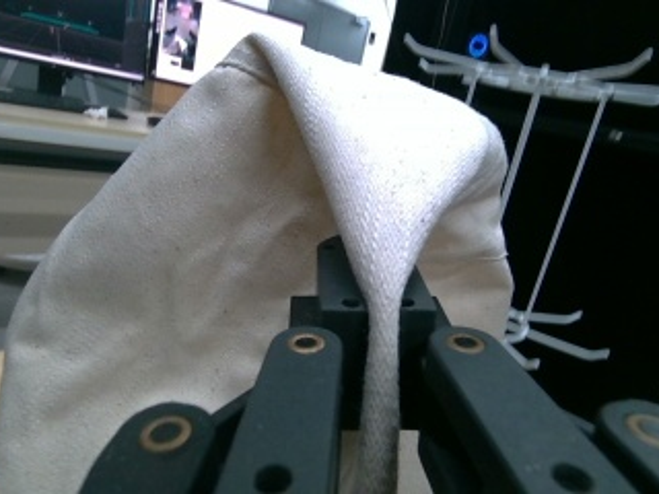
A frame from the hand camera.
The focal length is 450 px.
> So how far away from us is the spot at pixel (5, 274) in this picture?
1.82 m
> Say the depth of the spot at pixel (91, 116).
1.46 m
> Report the depth value at the spot at pixel (54, 91).
1.66 m
> If you measured straight from the spot at pixel (54, 91) to the spot at pixel (91, 116) with a ruler, what would you get?
0.37 m
> In this image, which is closer: the spot at pixel (400, 313) or the spot at pixel (103, 114)?
The spot at pixel (400, 313)
> Distance of the spot at pixel (1, 143) from the lens?
1.18 m
> How far into the scene is the spot at pixel (75, 58), counting from the camera?
1.58 m
> Find the distance between the spot at pixel (1, 143) and the spot at pixel (75, 58).
0.57 m
